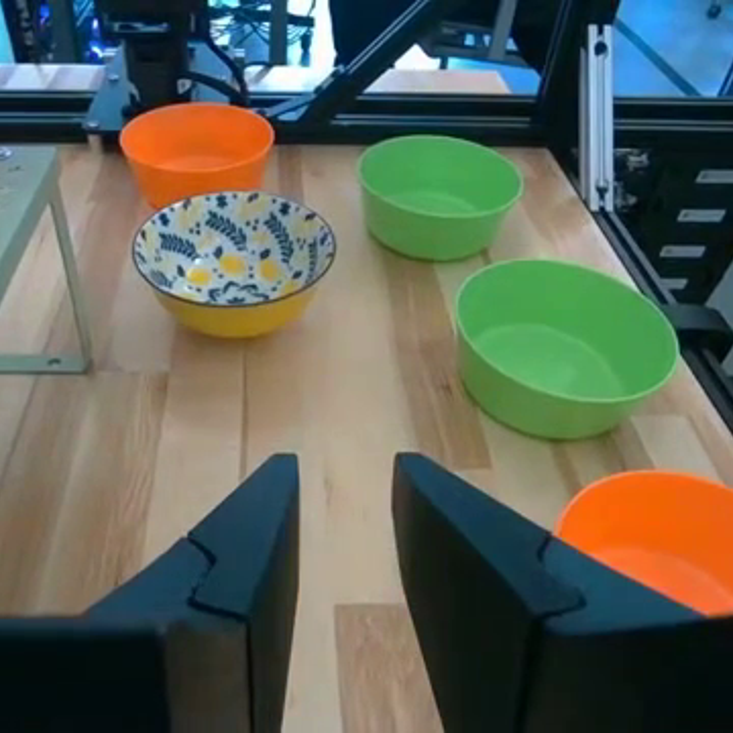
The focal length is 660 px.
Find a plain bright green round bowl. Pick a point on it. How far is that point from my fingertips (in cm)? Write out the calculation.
Where the fingertips would meet: at (350, 488), depth ≈ 11.0 cm
Plain bright green round bowl: at (567, 345), depth ≈ 41.3 cm
Ahead = object depth − fingertip depth = 41.3 − 11.0 = 30.3 cm
Right of the fingertips ≈ 16.4 cm
Down from the fingertips ≈ -3.7 cm
Straight-line distance = √(ahead² + right² + down²) = √(30.3² + 16.4² + (-3.7)²) = 34.7 cm
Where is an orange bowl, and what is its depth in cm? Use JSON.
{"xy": [672, 528], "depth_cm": 29.3}
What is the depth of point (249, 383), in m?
0.389
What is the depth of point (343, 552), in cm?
31.3
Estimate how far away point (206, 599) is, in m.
0.061
